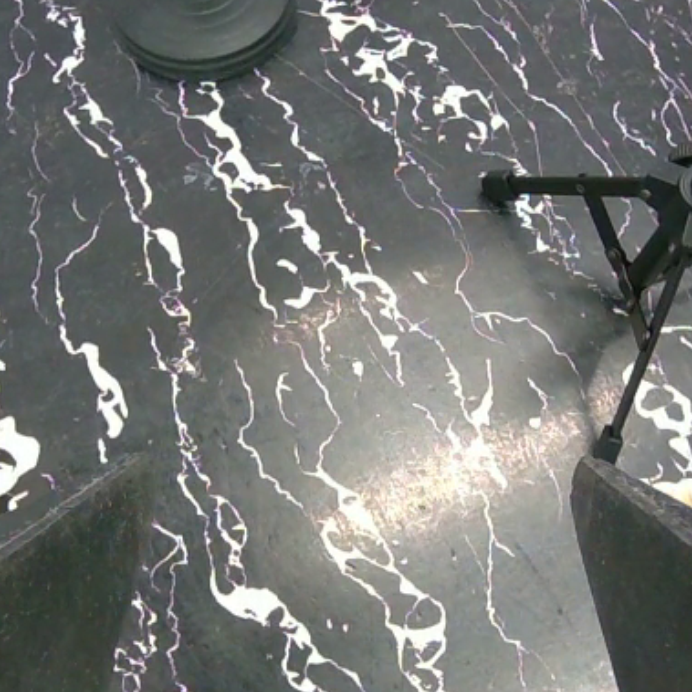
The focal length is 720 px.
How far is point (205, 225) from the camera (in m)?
0.38
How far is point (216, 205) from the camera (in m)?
0.39
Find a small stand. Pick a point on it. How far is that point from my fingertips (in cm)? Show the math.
Where the fingertips would meet: at (362, 475), depth ≈ 14.9 cm
Small stand: at (209, 26), depth ≈ 40.7 cm
Ahead = object depth − fingertip depth = 40.7 − 14.9 = 25.8 cm
Right of the fingertips ≈ -9.1 cm
Down from the fingertips ≈ -22.5 cm
Total distance = √(ahead² + right² + down²) = √(25.8² + (-9.1)² + (-22.5)²) = 35.4 cm
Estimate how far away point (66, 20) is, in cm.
42.8
